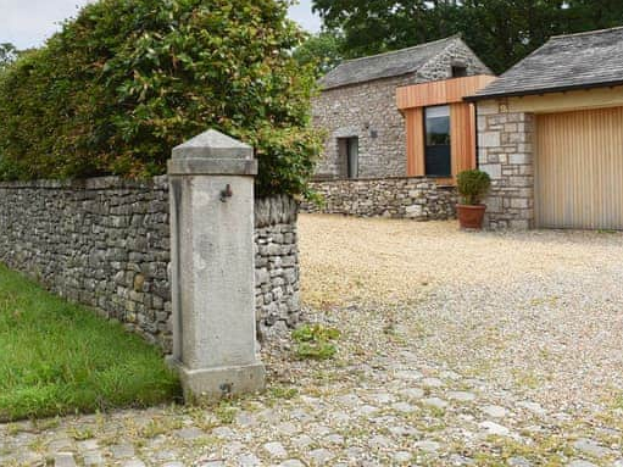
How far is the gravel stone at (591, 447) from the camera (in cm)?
349.7
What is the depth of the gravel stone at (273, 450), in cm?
357.1
